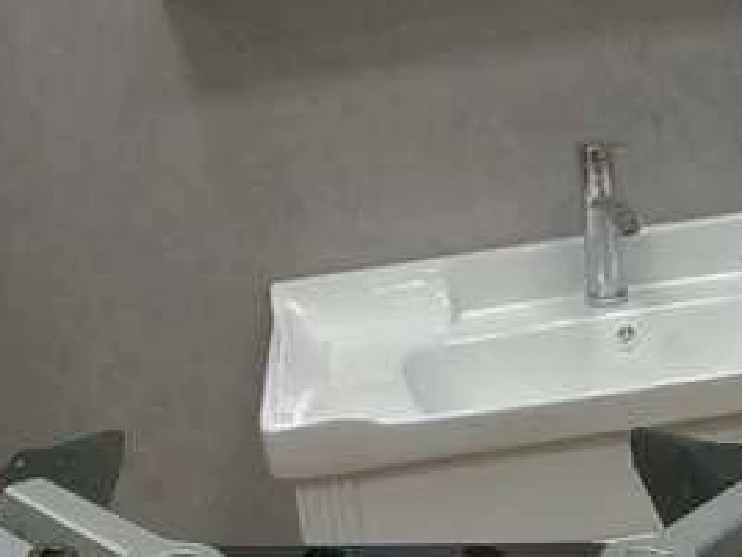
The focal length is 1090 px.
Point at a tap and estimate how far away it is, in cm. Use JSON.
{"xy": [610, 220], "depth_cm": 124.3}
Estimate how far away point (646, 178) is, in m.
1.334
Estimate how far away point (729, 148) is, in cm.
133.1
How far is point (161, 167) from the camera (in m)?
1.318
